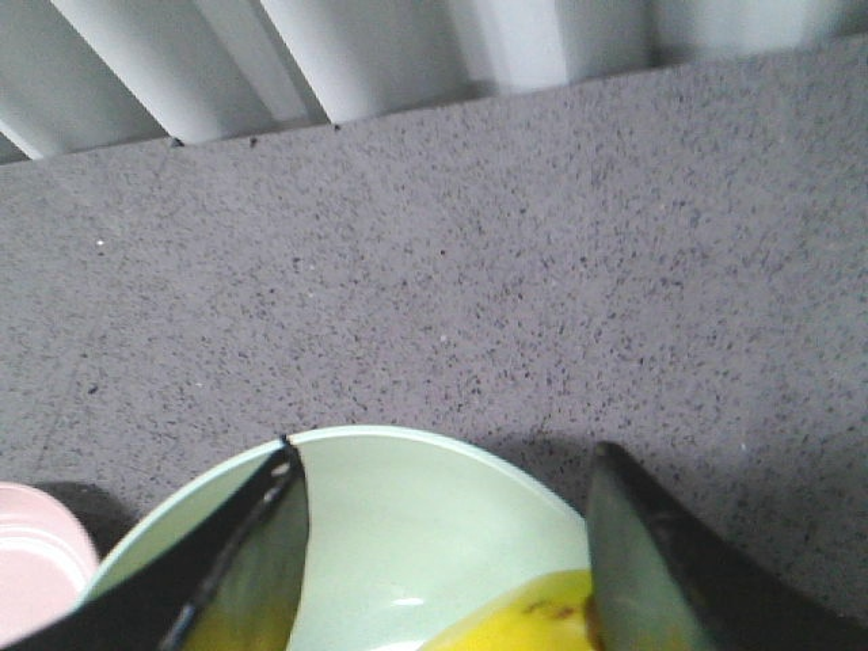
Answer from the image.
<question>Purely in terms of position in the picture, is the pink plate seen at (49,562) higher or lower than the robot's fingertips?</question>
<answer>Lower</answer>
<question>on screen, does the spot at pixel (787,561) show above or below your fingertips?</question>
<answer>Below</answer>
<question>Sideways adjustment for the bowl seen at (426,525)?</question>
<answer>Left: 0.4 cm</answer>
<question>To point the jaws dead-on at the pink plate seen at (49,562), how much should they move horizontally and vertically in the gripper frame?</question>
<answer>Left: 18.2 cm and down: 15.0 cm</answer>
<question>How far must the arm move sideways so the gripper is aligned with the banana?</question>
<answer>Right: 2.3 cm</answer>
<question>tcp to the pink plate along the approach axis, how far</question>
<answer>15.8 cm</answer>
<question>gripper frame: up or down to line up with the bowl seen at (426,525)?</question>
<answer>Down</answer>
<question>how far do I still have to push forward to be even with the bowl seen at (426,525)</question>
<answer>9.4 cm</answer>
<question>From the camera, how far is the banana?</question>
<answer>15.4 cm</answer>
